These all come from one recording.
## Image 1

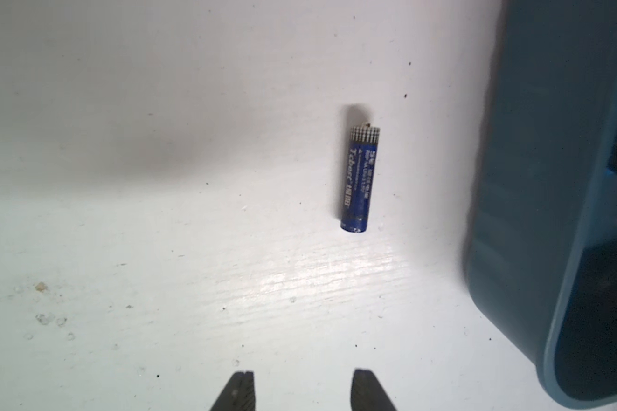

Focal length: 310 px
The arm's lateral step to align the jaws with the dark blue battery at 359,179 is 2.4 cm right.
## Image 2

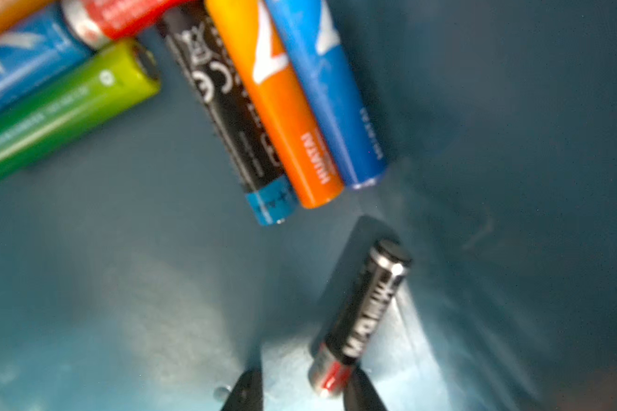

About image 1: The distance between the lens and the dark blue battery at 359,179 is 14.4 cm.
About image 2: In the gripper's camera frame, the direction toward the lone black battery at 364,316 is up.
